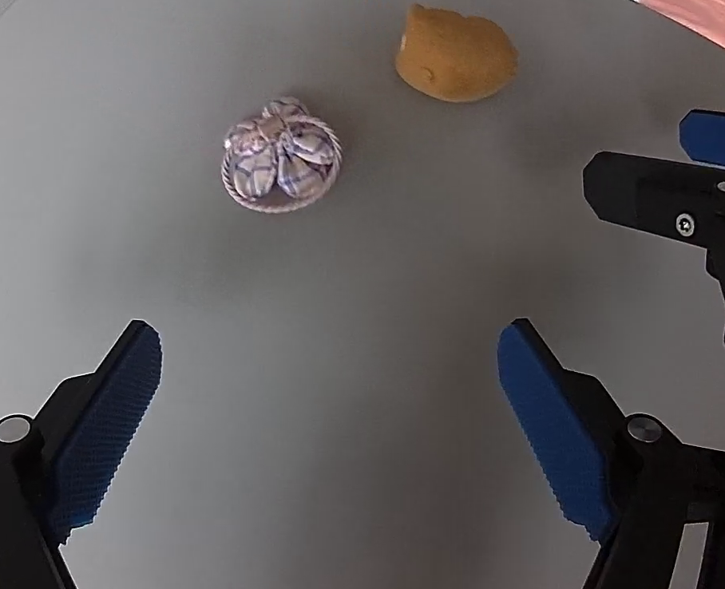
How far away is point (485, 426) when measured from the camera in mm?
137

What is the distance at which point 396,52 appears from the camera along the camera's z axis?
17.9 cm

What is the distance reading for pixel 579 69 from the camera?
0.182m

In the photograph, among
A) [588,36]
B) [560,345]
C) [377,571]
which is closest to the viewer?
[377,571]

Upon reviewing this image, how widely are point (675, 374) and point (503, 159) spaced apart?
0.324ft

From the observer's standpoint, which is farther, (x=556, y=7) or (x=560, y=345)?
(x=556, y=7)

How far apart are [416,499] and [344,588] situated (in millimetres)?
33

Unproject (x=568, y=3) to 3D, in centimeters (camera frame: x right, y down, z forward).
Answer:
(10.5, -13.7, 19.6)

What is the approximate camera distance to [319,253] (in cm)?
15.2

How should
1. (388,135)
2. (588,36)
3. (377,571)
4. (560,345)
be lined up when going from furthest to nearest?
(588,36) > (388,135) > (560,345) > (377,571)

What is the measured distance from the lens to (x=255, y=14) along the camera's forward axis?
18.4cm

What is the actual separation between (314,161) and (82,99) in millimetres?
107

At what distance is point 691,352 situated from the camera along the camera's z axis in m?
0.146

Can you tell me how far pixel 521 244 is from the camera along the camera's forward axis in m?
0.155

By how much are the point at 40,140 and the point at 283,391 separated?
0.458 ft

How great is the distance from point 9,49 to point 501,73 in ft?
0.763

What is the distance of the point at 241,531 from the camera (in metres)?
0.125

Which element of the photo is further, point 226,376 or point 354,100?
point 354,100

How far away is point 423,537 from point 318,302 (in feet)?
0.251

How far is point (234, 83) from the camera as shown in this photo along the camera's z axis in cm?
17.2

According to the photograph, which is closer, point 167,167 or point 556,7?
point 167,167

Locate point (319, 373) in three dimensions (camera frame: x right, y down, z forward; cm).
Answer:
(-1.2, 2.3, 14.1)

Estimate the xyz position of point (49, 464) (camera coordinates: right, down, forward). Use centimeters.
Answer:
(-5.0, 3.1, 6.7)
